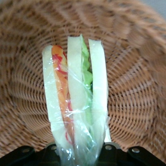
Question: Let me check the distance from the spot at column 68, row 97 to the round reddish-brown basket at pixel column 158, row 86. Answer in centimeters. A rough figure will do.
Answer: My estimate is 12 centimetres.

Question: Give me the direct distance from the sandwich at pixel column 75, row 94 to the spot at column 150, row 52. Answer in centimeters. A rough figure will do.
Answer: Best guess: 9 centimetres.

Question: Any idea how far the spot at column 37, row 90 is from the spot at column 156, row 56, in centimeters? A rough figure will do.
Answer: 17 centimetres

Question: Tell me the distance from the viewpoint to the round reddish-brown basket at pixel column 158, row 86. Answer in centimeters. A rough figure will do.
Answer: Around 19 centimetres.

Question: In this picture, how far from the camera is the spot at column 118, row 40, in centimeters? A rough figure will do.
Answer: Approximately 18 centimetres.

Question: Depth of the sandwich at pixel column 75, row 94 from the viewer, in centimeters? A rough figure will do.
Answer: 14 centimetres, roughly.

